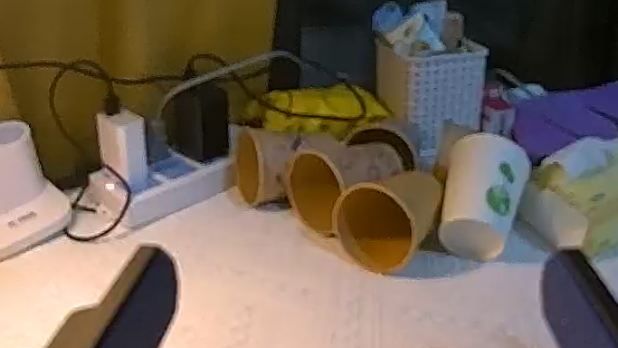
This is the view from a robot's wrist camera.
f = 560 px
Q1. If an object sitting exactly at the photo's centre swapped places with the white paper cup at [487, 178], which way would the white paper cup move, right or left?
A1. left

Q2. Which way, left or right, is the correct direction to pan the camera to centre the white paper cup?
A2. right

